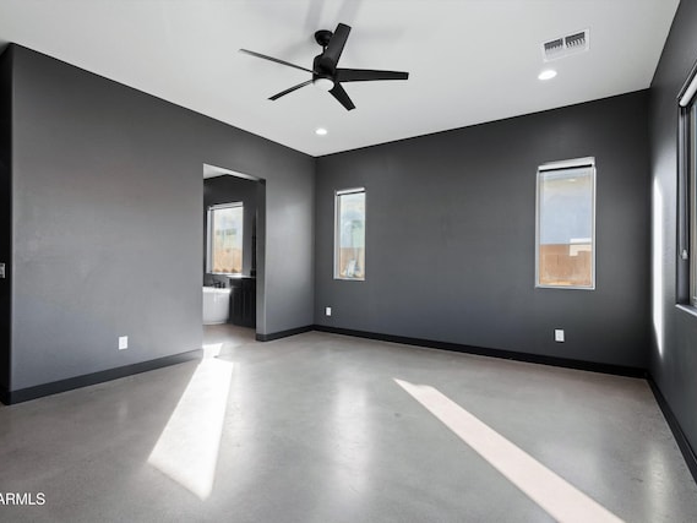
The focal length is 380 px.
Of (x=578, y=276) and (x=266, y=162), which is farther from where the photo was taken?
(x=266, y=162)

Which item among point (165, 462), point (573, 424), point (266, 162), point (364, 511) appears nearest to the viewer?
point (364, 511)

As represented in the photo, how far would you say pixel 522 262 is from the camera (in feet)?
13.9

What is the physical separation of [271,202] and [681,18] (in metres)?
4.33

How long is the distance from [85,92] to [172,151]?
0.88 meters

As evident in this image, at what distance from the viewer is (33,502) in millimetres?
1731

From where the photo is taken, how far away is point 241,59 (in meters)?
3.09

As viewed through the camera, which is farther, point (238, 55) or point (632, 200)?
point (632, 200)

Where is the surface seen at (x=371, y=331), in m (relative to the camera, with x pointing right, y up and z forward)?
(0.33, -1.00, 5.40)

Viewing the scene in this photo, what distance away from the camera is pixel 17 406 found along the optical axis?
2.84m

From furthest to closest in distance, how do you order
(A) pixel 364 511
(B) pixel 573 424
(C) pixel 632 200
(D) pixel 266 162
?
(D) pixel 266 162
(C) pixel 632 200
(B) pixel 573 424
(A) pixel 364 511

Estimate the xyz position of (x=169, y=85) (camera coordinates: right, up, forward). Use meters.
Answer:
(-1.69, 1.67, 3.57)

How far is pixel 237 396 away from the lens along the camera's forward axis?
309 centimetres

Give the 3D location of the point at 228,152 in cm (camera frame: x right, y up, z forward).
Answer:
(-147, 133, 463)

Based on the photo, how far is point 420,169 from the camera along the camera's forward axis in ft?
16.4

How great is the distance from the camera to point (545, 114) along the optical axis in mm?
4106

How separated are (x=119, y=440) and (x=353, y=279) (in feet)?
12.1

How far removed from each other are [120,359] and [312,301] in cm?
294

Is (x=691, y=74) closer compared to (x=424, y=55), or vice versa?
(x=691, y=74)

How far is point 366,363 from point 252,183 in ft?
12.8

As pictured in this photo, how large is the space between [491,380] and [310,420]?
1.86 meters

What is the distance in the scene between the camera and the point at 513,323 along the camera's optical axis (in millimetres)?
4282

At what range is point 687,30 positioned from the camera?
222 centimetres
